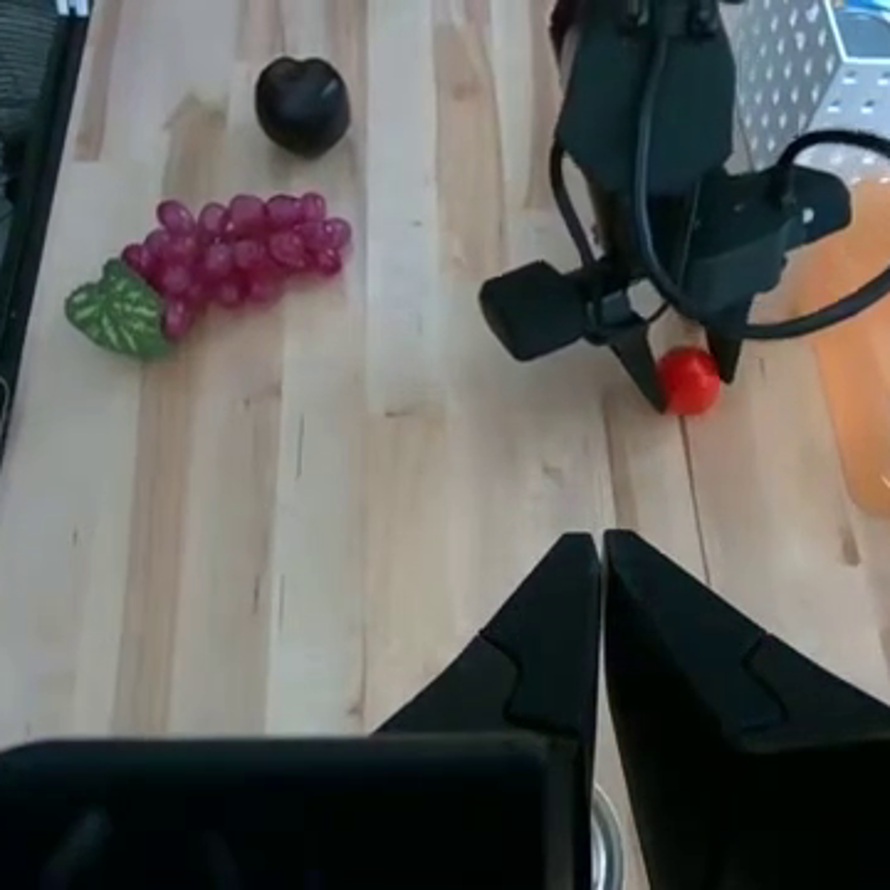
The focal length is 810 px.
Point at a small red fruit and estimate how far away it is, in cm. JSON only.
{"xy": [686, 369], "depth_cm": 43.5}
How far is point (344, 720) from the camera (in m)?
0.380
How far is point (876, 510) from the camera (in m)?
0.439
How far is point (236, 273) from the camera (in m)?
0.439
